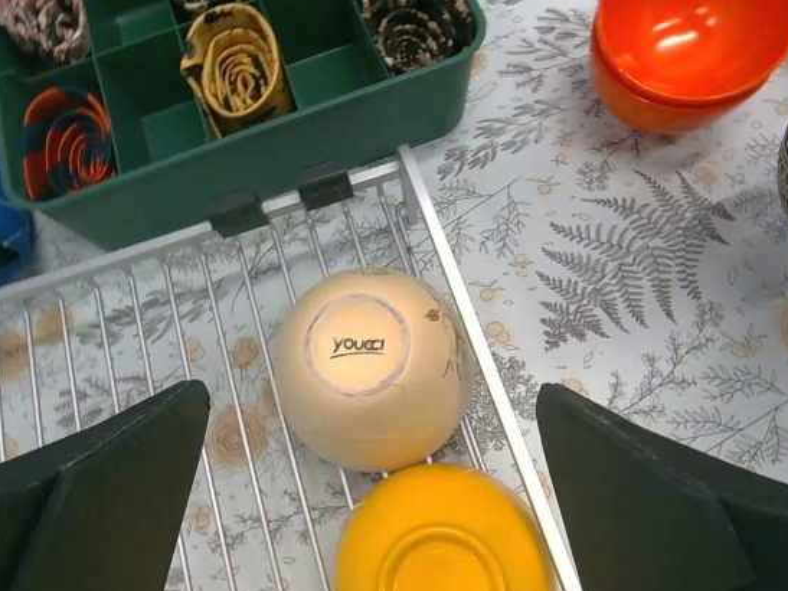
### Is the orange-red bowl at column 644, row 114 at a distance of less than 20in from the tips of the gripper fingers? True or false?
true

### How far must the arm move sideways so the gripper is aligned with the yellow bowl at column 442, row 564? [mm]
29mm to the right

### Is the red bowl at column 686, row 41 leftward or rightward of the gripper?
right

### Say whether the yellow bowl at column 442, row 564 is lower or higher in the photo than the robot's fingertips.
lower

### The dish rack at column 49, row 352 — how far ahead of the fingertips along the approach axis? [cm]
roughly 15.2cm

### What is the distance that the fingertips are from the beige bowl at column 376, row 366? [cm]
roughly 10.3cm

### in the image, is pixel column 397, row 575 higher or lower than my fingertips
lower

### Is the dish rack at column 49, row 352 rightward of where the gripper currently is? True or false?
false

